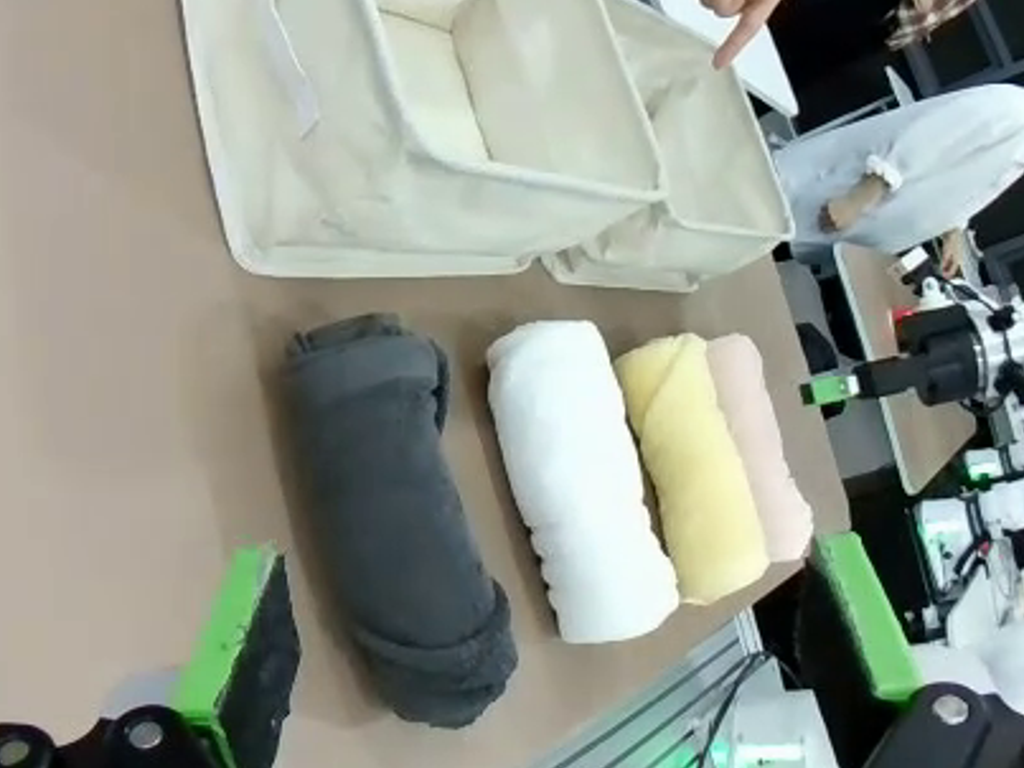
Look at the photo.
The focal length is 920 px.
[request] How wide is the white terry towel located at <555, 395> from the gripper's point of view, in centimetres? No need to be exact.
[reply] 8 cm
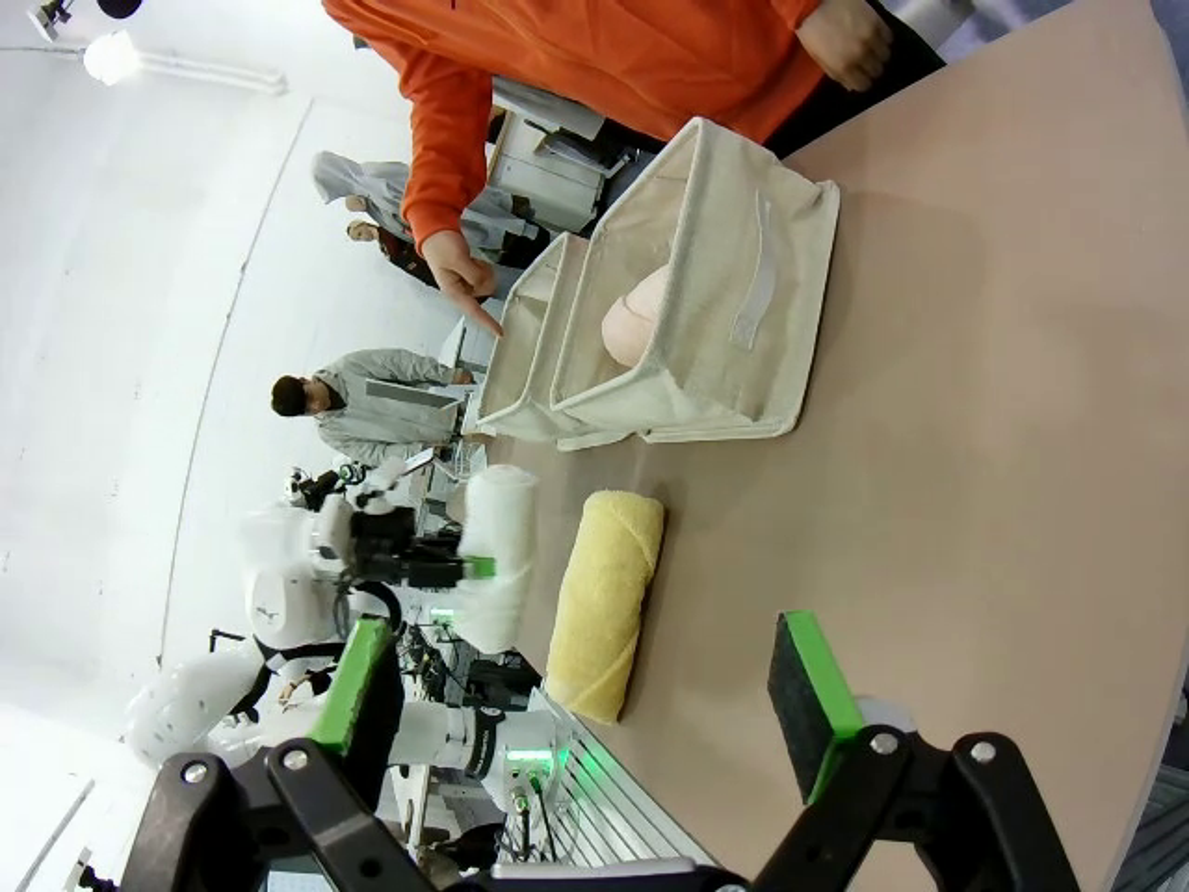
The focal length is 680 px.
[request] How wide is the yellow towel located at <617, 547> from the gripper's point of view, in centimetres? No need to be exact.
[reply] 8 cm
